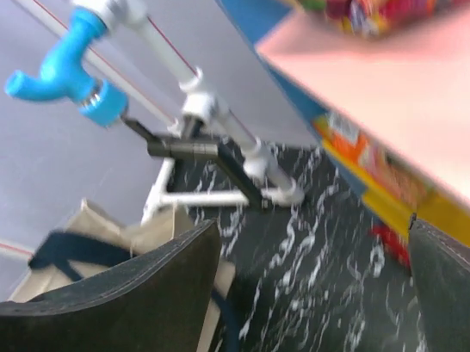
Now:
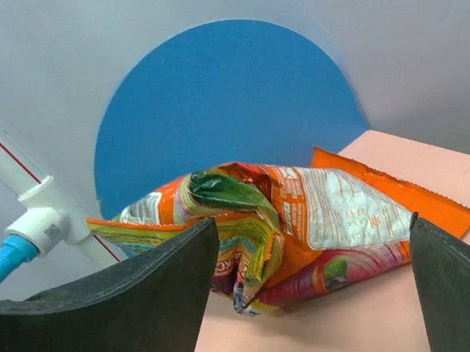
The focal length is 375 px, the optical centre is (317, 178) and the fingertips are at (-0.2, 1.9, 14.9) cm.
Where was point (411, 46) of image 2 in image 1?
out of view
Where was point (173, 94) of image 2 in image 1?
out of view
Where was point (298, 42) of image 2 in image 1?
out of view
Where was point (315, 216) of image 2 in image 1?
out of view
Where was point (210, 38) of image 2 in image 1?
out of view
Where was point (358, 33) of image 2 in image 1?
out of view
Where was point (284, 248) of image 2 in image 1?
out of view
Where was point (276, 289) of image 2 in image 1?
[395, 3]
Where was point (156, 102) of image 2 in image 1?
out of view
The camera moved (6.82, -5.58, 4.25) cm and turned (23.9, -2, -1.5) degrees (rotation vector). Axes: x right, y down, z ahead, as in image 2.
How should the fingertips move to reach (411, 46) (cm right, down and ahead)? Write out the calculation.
Same point in image 1: out of view, so can't triangulate
Estimated depth: about 25.9 cm
Right of the camera = (x - centre x) * depth / focal length = (411 - 317) * 25.9 / 375 = 6.5 cm
Down from the camera = (y - centre y) * depth / focal length = (46 - 178) * 25.9 / 375 = -9.1 cm
From the fingertips = (right, down, depth) - fingertips = (6.5, -9.1, 25.9) - (-0.2, 1.9, 14.9) = (6.7, -11.0, 11.0) cm
Between the fingers? no
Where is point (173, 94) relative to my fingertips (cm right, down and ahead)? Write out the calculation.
Same point in image 1: out of view, so can't triangulate
Estimated depth: about 22.8 cm
Right of the camera = (x - centre x) * depth / focal length = (173 - 317) * 22.8 / 375 = -8.8 cm
Down from the camera = (y - centre y) * depth / focal length = (94 - 178) * 22.8 / 375 = -5.1 cm
From the fingertips = (right, down, depth) - fingertips = (-8.8, -5.1, 22.8) - (-0.2, 1.9, 14.9) = (-8.6, -7.0, 7.9) cm
Between the fingers? no
